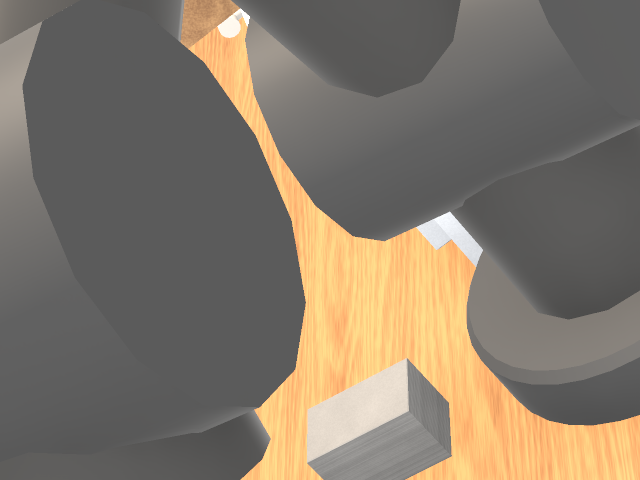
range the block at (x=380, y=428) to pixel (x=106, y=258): 44.5 cm
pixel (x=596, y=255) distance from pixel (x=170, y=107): 35.2 cm
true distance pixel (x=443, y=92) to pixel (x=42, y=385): 33.4 cm
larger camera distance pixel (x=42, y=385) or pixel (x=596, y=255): pixel (x=596, y=255)
